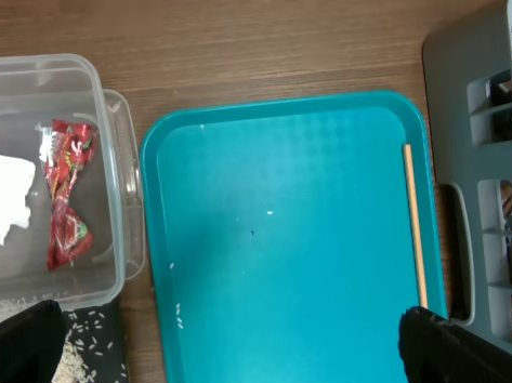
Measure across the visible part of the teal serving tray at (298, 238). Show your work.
Actual span ≈ 30.5 cm
Edges: (152, 264), (437, 234)
Span in the image = sqrt((437 - 152)^2 + (264 - 234)^2) = 287 px
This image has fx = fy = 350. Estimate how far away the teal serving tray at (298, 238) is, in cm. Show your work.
Depth = focal length * actual span / span in the image = 350 * 30.5 / 287 = 37.2 cm
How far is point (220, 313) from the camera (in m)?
0.36
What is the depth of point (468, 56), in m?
0.33
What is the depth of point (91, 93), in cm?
33.4
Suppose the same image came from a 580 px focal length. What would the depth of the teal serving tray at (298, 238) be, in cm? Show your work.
Depth = focal length * actual span / span in the image = 580 * 30.5 / 287 = 61.6 cm
